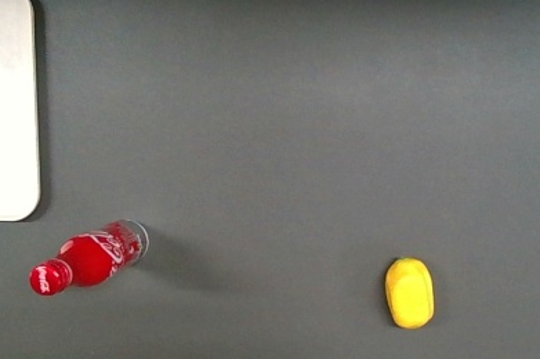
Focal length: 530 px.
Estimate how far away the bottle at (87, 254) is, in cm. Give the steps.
Actual size ≈ 5.0 cm
Opposite edges: (80, 235), (98, 283)
Apparent size = √((98 − 80)² + (283 − 235)²) = 51 px
Distance = focal length × actual size / apparent size = 530 × 5.0 / 51 = 52.0 cm
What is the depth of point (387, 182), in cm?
60.5
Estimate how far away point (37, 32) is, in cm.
59.1
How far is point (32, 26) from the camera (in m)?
0.59
